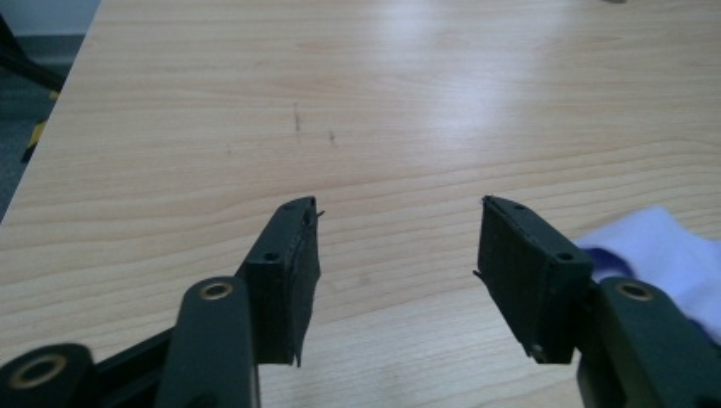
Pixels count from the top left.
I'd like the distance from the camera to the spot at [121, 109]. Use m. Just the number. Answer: 0.240
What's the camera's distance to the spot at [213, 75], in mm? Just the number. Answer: 273
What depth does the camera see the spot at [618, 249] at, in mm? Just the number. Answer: 173
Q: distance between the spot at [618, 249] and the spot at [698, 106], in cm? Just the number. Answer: 22.6
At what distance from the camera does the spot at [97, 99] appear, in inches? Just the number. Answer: 9.6
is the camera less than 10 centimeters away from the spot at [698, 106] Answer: no
